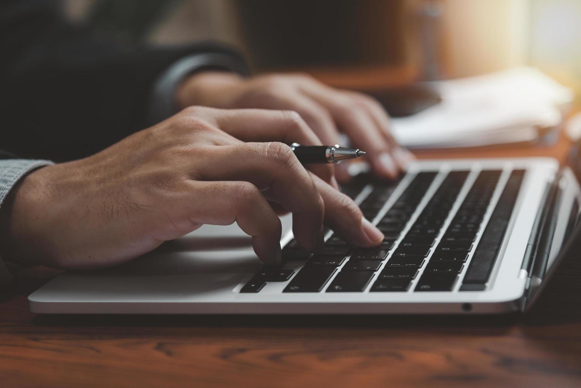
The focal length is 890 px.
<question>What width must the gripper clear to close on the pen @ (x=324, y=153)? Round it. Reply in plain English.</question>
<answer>Just about 1 cm.</answer>
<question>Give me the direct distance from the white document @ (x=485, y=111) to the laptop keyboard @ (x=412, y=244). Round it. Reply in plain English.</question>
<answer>approx 30 cm</answer>
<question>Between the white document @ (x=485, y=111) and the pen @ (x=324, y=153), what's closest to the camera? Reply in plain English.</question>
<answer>The pen, I think.</answer>
